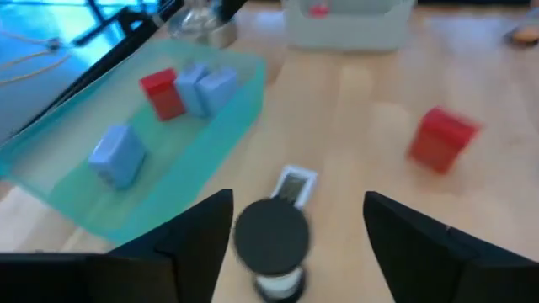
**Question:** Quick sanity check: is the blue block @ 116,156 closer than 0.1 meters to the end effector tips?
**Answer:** No.

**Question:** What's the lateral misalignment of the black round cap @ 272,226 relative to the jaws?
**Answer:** 0.010 meters left.

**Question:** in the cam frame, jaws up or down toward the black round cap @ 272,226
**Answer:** Down.

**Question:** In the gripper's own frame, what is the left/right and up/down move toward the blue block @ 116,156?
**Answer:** 0.174 meters left, 0.045 meters down.

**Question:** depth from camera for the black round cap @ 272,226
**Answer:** 0.158 meters.

